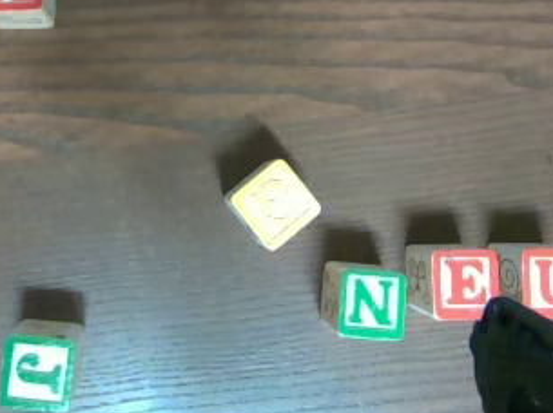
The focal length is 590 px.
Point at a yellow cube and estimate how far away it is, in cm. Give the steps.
Location: (272, 203)
Endpoints: (249, 174), (297, 233)
Size in pixels = √((297 - 249)² + (233 - 174)²) = 76 px
True size ≈ 3.3 cm
Distance = focal length · true size / size in pixels = 590 · 3.3 / 76 = 25.6 cm
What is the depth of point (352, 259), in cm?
29.0
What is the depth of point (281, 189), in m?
0.26
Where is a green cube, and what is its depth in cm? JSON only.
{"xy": [38, 368], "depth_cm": 24.8}
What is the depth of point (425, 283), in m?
0.27
